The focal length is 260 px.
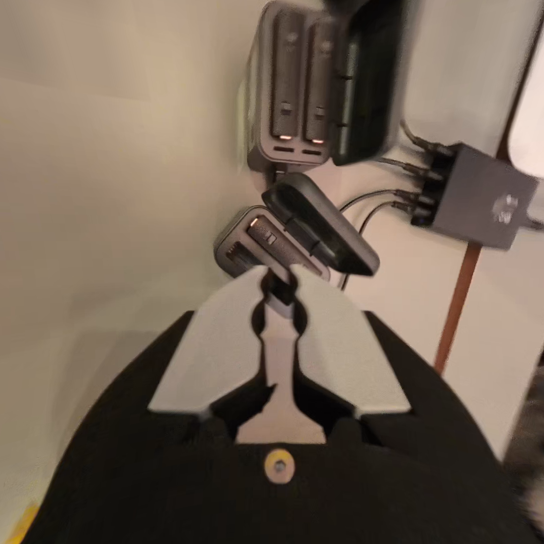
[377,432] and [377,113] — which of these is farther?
[377,113]

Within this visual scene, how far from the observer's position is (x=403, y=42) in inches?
4.66

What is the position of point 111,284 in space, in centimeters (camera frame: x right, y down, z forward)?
(-12.0, 1.0, 19.7)

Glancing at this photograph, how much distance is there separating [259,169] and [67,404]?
0.239 meters

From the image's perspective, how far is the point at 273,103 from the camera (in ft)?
0.488

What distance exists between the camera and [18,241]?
0.178 meters

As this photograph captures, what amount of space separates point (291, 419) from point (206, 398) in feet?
0.766

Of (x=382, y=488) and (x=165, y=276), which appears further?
(x=165, y=276)

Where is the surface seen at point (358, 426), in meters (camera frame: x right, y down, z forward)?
(0.020, 0.036, 0.057)

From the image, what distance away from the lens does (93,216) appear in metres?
0.185

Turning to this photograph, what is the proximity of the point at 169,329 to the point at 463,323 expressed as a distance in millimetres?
325

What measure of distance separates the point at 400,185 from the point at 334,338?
203mm

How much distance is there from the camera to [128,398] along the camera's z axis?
0.065 meters

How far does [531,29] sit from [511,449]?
226.4cm

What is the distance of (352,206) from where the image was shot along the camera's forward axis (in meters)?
0.225

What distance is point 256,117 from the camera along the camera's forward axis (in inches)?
6.09

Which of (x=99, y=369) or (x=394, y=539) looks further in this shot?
(x=99, y=369)

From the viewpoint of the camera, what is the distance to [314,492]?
0.143ft

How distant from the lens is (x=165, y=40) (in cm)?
17.3

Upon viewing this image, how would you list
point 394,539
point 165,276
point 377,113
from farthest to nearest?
point 165,276
point 377,113
point 394,539

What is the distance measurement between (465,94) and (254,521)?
0.318 metres

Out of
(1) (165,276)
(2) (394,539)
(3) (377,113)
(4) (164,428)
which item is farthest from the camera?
(1) (165,276)

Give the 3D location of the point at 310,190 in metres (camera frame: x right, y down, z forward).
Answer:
(0.018, -0.039, 0.124)
